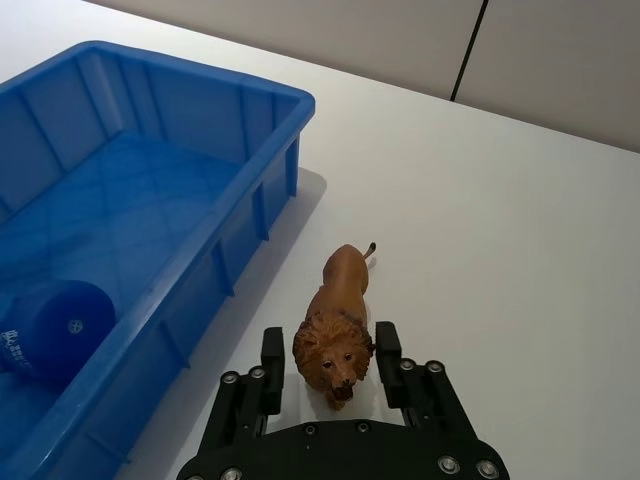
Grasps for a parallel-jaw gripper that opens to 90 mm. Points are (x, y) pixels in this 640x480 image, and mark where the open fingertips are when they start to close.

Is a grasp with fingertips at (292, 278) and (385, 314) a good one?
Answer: Yes

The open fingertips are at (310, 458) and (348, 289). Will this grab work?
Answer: No

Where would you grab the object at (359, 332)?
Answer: [[285, 303], [379, 326]]

